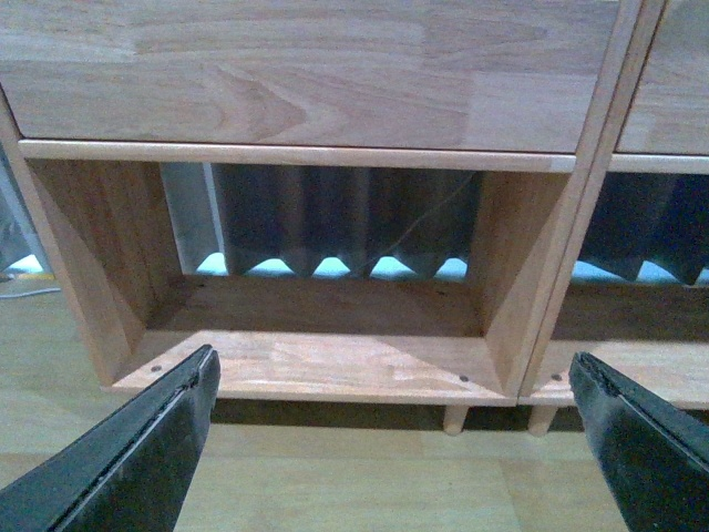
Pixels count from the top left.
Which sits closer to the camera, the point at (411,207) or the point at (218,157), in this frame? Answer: The point at (218,157).
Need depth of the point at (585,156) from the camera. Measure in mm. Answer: 421 millimeters.
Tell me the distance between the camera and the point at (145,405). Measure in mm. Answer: 78 millimeters.
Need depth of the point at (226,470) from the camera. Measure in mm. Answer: 678 millimeters.
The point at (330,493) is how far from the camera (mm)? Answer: 651 millimeters.
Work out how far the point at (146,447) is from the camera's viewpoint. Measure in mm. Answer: 72 millimeters.
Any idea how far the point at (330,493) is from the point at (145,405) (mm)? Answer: 649 millimeters.
